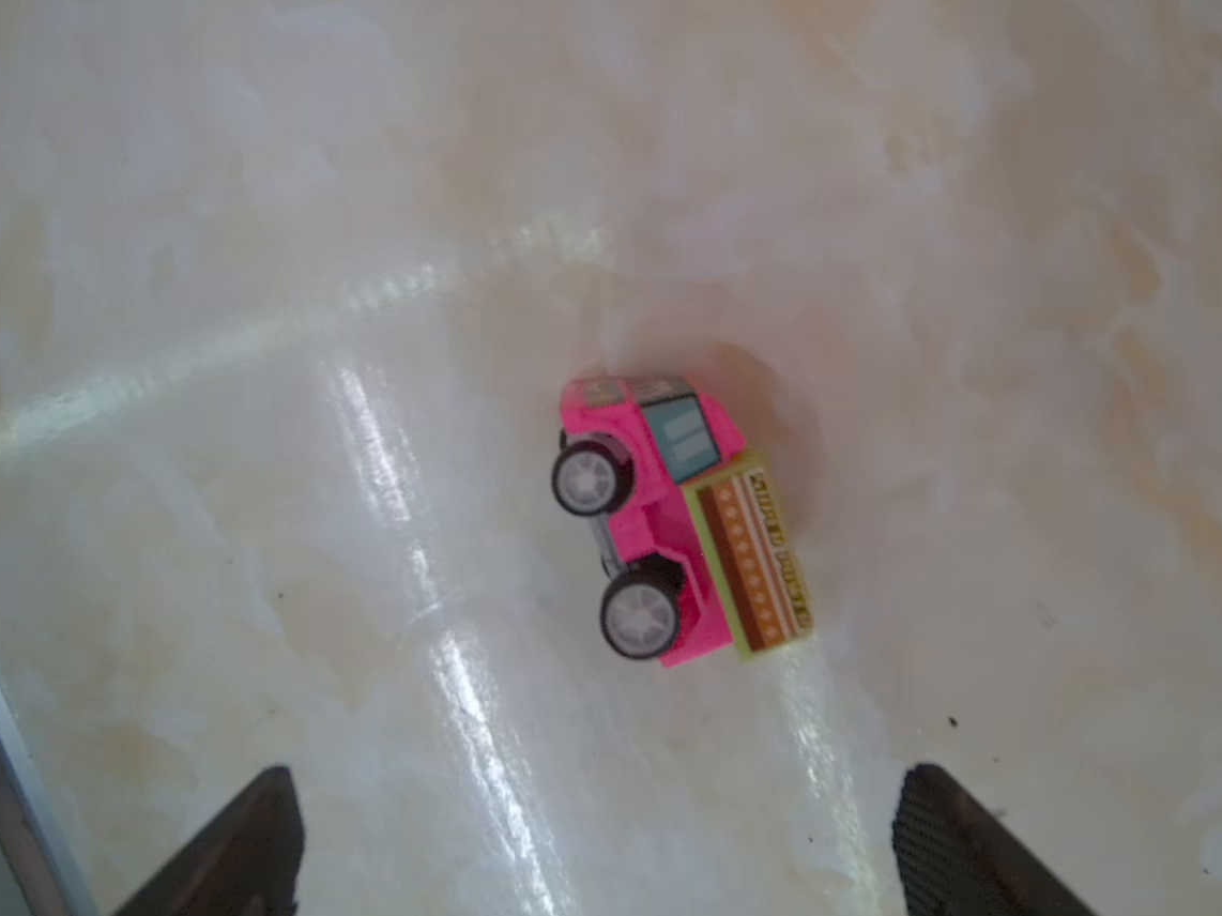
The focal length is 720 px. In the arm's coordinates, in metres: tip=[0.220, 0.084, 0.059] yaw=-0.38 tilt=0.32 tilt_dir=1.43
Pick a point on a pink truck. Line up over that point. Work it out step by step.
Pink truck: pixel (653, 525)
Where the gripper would land: (616, 614)
Offset right in the picture ≈ 0.007 m
Offset up in the picture ≈ 0.025 m
Picture right, in the arm's axes = (cos(yaw), sin(yaw)) = (cos(-0.38), sin(-0.38)) = (0.929, -0.371)
Picture up, in the arm's axes = (-sin(yaw), cos(yaw)) = (0.371, 0.929)
Move = offset right · picture right + offset up · picture up = 0.007 · (0.929, -0.371) + 0.025 · (0.371, 0.929) = (0.016, 0.021) m
New position = tip + move = (0.220, 0.084) + (0.016, 0.021) = (0.236, 0.105) m
Distance to move = √(0.016² + 0.021²) = 0.026 m
Lined up before moving (within 0.02 m)? 0.026 ≥ 0.02, so no
